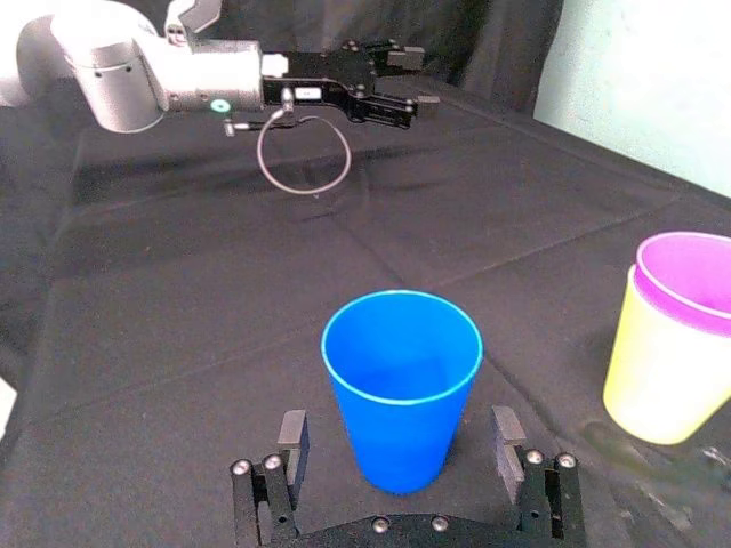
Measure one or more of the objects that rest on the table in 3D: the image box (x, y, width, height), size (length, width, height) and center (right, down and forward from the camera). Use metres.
- blue plastic cup: [321, 290, 162, 204], [0.062, 0.062, 0.083], [0.015, 0.059, 0.204] m

